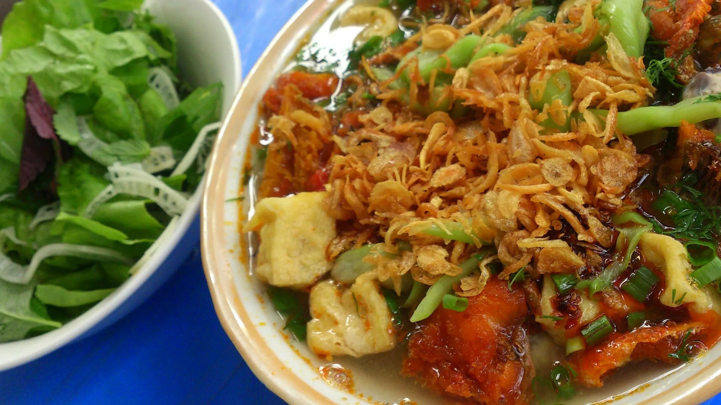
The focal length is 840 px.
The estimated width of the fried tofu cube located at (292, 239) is 0.027 meters.
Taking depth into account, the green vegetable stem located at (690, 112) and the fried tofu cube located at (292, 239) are 0.128 meters apart.
